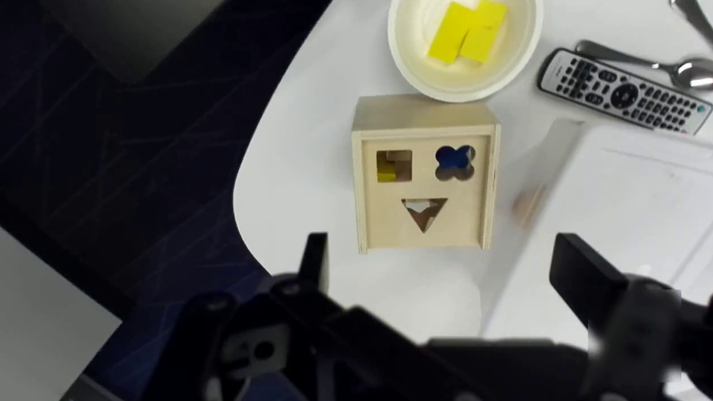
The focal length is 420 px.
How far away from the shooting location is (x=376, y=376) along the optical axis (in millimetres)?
79

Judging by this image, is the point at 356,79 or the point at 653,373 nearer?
the point at 653,373

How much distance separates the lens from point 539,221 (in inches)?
17.96

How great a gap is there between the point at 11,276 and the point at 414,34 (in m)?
1.521

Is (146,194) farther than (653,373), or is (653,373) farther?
(146,194)

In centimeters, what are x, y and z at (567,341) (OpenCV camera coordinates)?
(27.1, 18.1, 52.9)

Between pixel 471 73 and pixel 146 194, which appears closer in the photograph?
pixel 471 73

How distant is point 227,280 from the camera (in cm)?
155.7

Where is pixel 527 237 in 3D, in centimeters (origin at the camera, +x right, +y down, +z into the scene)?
(19.4, 4.3, 47.1)

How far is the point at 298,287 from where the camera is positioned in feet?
0.379

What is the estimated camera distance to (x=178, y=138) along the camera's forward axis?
1.306m

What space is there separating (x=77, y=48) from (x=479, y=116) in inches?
50.54

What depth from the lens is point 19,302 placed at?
1.325 meters

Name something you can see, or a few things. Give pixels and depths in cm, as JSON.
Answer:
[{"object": "lidded plastic bin", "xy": [629, 221], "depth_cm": 43.8}, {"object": "white bowl", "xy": [417, 72], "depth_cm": 43.5}, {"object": "remote", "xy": [624, 91], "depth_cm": 44.1}]

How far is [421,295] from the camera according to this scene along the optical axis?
630mm

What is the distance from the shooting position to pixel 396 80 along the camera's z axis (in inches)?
19.29

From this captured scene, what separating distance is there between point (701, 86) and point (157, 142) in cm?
132.7

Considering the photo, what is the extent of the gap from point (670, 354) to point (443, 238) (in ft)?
1.138
